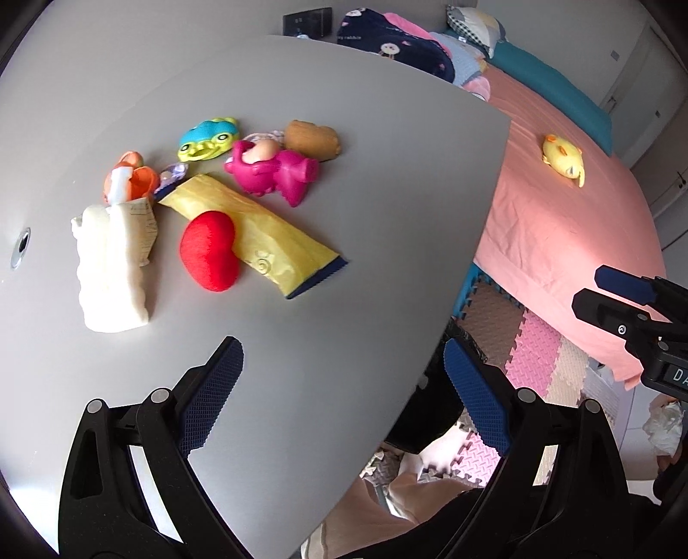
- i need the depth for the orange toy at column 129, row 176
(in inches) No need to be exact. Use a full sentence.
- The orange toy at column 129, row 176 is at a depth of 5 in.
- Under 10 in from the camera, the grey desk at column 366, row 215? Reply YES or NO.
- YES
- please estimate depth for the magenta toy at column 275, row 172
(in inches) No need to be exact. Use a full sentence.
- The magenta toy at column 275, row 172 appears at a camera distance of 7 in.
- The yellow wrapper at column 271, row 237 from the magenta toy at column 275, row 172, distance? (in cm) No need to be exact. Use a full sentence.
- The direct distance between the yellow wrapper at column 271, row 237 and the magenta toy at column 275, row 172 works out to 5 cm.
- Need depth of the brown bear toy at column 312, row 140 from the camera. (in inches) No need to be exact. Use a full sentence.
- The range from the camera to the brown bear toy at column 312, row 140 is 7 in.
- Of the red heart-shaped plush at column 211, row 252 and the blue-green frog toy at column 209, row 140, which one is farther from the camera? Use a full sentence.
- In this photo, of the blue-green frog toy at column 209, row 140 and the red heart-shaped plush at column 211, row 252, the more distant one is the blue-green frog toy.
